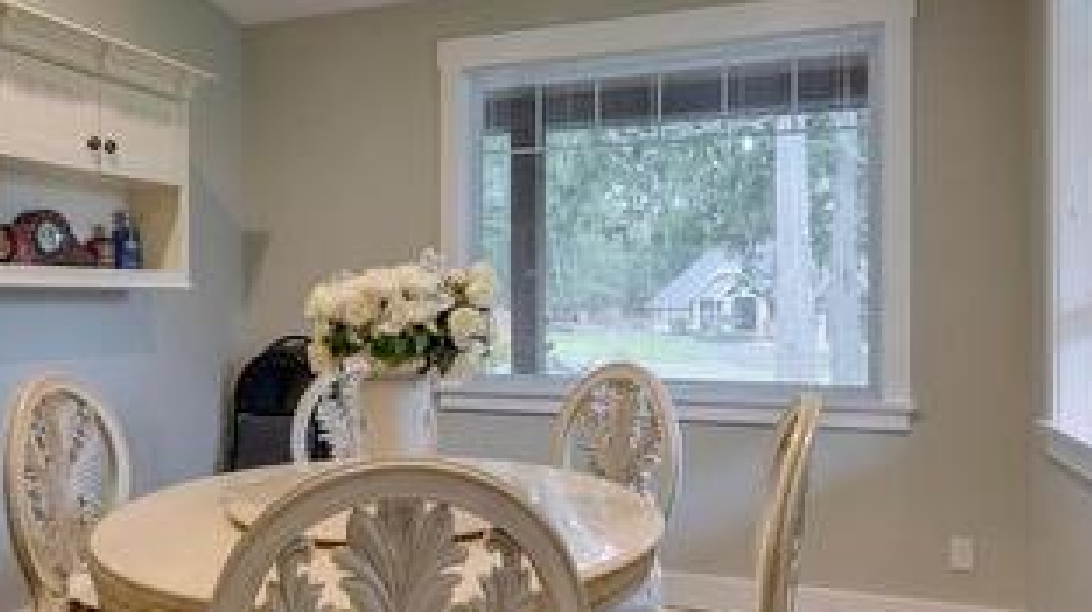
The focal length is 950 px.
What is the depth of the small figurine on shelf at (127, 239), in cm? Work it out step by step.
Endpoints: (125, 209), (129, 269)
Actual span ~ 22.2 cm
Span in the image = sqrt((129 - 125)**2 + (269 - 209)**2) = 60 px
Depth = focal length * actual span / span in the image = 950 * 22.2 / 60 = 351.5 cm
